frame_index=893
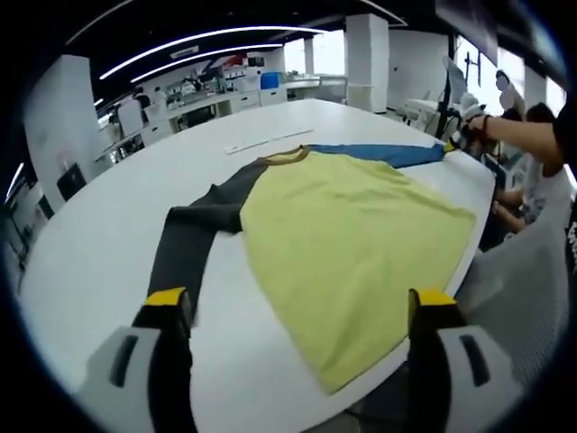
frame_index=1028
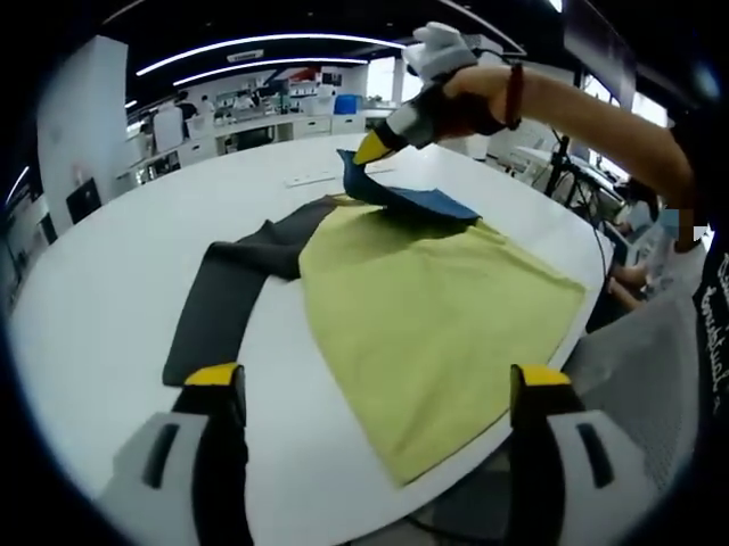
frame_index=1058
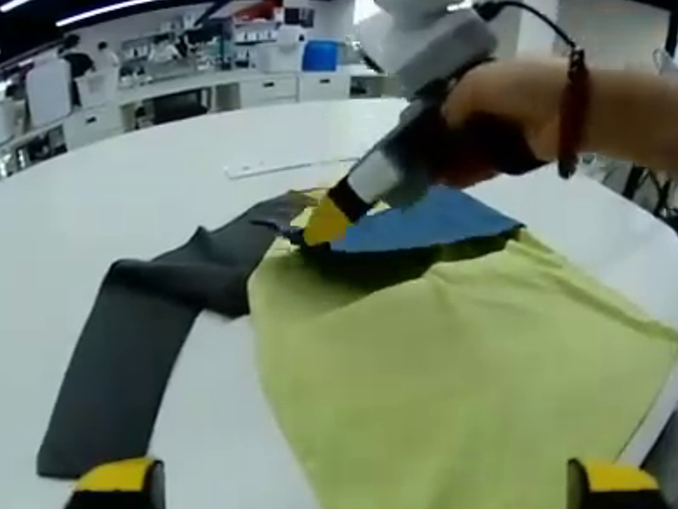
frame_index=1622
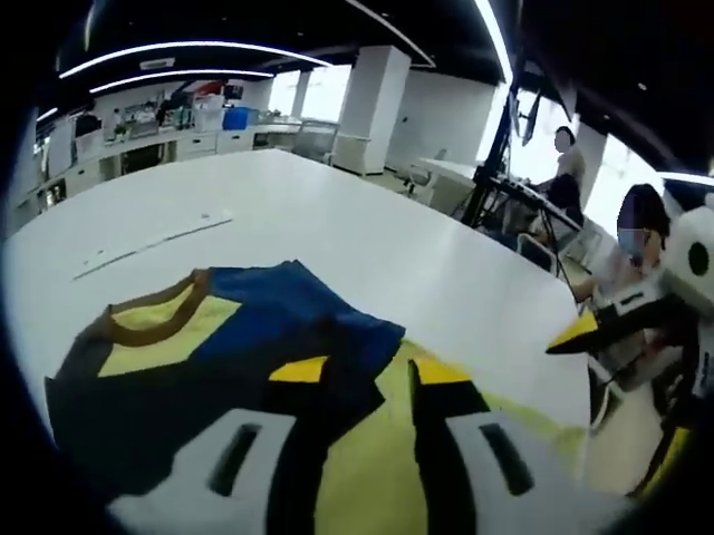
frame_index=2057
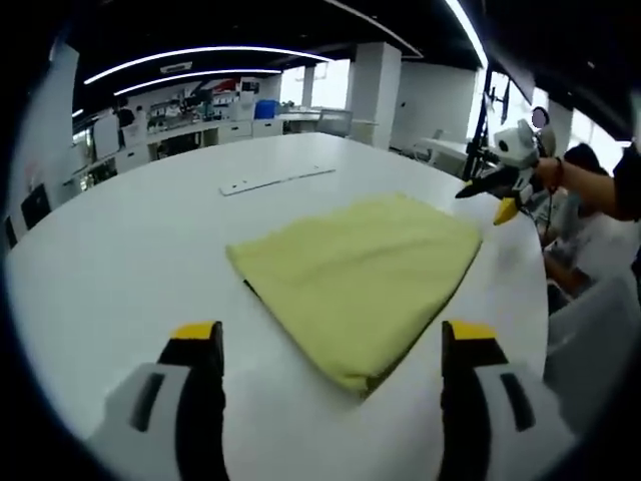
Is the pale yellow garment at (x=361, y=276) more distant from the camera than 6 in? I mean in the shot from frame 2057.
Yes
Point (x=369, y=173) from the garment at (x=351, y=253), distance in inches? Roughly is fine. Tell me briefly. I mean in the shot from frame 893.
About 8 in apart.
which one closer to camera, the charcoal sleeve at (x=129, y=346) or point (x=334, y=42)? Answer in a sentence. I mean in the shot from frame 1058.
The charcoal sleeve at (x=129, y=346) is the nearer one.
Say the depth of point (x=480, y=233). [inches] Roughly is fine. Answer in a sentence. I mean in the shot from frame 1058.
The camera is 15 in from point (x=480, y=233).
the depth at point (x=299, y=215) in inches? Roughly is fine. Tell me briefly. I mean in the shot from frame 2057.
Maybe 13 in.
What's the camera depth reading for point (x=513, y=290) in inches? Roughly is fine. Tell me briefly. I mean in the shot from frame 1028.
Close to 11 in.
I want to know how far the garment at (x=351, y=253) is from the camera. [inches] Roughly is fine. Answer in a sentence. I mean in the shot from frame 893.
I'd estimate 9 in.
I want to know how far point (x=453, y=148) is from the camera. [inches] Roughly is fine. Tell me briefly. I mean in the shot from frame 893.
15 in or so.
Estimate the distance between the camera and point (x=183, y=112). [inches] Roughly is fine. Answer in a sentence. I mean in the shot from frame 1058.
It's about 110 in away.
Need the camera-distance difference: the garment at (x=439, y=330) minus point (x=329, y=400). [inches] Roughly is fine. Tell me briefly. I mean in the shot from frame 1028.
2 in farther.
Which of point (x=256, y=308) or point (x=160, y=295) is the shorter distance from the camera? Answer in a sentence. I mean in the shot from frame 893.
I'd say point (x=160, y=295).
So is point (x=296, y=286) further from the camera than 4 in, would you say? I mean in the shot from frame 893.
Yes
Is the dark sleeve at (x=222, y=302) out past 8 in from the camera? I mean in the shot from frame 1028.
Yes
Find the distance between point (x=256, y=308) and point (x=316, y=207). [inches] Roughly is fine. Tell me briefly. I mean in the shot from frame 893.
About 7 in.
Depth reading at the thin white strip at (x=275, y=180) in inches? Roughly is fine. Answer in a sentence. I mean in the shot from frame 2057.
The thin white strip at (x=275, y=180) sits about 18 in away.
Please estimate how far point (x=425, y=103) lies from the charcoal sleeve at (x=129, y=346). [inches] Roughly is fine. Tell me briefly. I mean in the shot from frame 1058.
Approximately 10 in.
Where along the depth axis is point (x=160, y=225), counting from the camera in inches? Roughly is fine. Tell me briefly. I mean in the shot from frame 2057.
Somewhere near 11 in.
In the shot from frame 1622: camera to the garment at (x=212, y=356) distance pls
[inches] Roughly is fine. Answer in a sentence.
It's roughly 6 in from the lens.
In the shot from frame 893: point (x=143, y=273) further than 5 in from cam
Yes
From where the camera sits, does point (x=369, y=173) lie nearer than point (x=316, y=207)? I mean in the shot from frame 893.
No
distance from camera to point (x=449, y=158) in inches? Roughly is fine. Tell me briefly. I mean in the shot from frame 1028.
Depth: 32 in.
